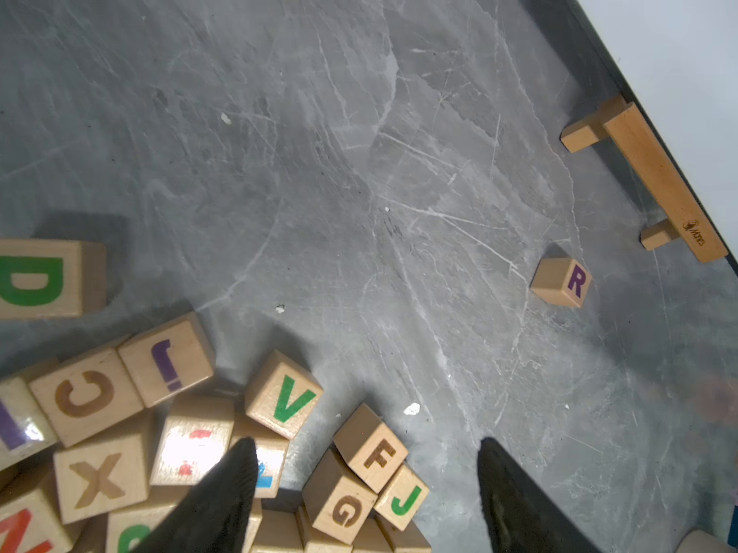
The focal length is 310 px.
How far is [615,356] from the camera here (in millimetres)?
325

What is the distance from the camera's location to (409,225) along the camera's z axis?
0.219 metres

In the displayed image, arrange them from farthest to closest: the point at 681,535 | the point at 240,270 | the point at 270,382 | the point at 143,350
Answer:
the point at 681,535
the point at 240,270
the point at 270,382
the point at 143,350

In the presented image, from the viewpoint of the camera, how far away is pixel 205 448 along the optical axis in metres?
0.145

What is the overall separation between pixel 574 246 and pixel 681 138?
110mm

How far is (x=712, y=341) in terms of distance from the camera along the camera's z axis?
415mm

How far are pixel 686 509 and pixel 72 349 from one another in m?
0.668

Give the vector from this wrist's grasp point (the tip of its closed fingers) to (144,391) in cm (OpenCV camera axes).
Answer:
(-9.9, -0.4, 4.0)

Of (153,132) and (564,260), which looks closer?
(153,132)

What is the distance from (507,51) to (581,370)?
0.281 meters

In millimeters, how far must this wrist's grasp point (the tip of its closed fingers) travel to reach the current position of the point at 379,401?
123

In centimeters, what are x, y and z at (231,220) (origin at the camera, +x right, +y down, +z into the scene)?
(-7.7, -2.9, 17.4)

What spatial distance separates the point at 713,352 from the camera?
416 mm

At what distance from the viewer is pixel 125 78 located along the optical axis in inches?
6.03

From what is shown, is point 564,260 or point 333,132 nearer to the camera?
point 333,132

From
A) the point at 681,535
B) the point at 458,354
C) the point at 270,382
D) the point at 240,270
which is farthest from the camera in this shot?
the point at 681,535

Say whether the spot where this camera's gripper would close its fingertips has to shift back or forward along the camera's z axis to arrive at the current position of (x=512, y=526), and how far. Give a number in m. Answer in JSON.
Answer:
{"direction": "back", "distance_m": 0.022}

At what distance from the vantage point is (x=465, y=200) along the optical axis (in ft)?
0.780

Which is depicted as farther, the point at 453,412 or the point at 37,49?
the point at 453,412

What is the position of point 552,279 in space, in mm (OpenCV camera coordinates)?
(152, 2, 254)

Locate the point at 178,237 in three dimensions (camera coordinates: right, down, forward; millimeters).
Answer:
(-100, -19, 164)

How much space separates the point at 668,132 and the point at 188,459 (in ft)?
1.298

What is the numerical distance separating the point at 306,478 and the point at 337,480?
0.031 metres

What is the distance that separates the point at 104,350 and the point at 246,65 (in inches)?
5.98

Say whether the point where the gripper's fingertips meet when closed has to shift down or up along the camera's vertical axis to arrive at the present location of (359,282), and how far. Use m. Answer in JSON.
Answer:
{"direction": "up", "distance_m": 0.047}

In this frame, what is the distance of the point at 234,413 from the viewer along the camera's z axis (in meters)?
0.161

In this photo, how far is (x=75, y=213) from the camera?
0.147 m
